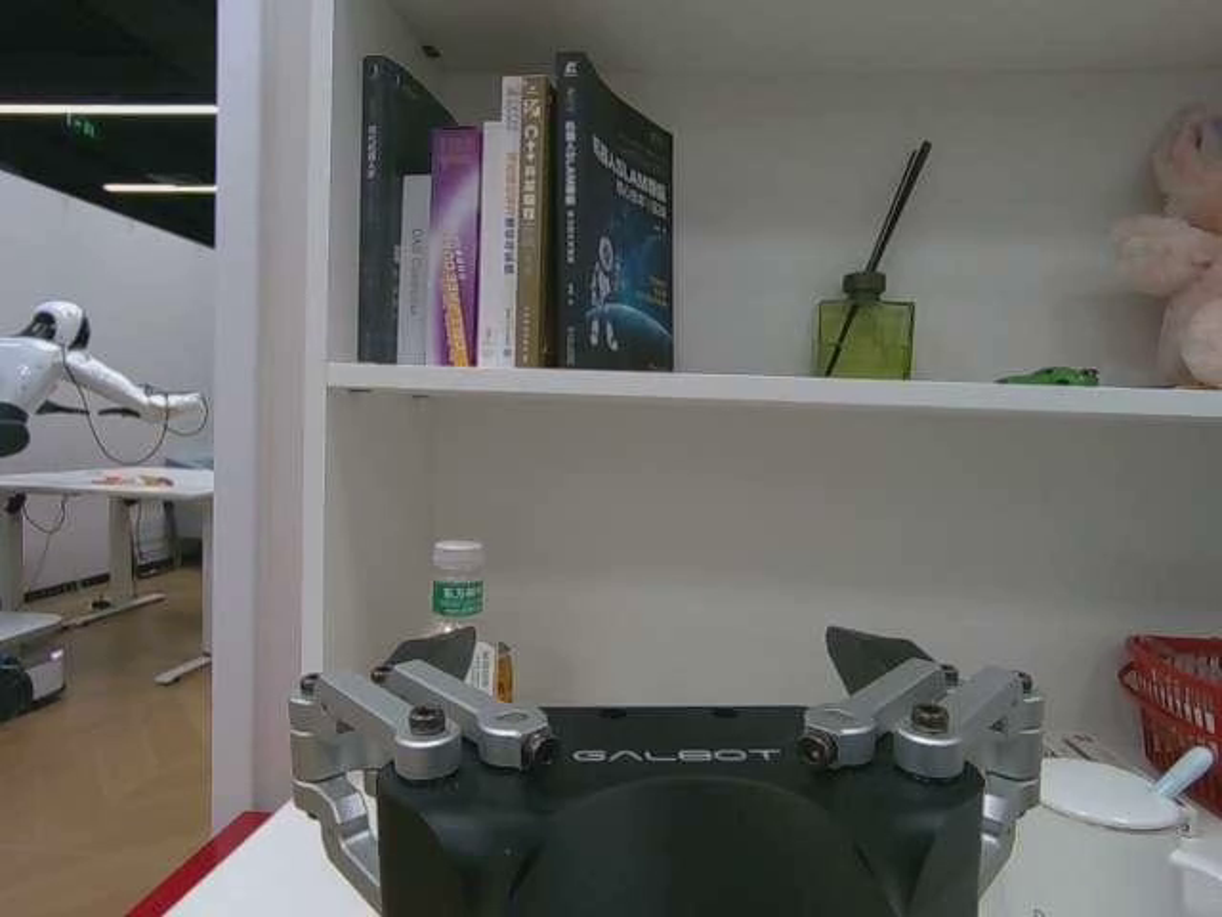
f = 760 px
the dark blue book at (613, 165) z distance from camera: 66.3 centimeters.
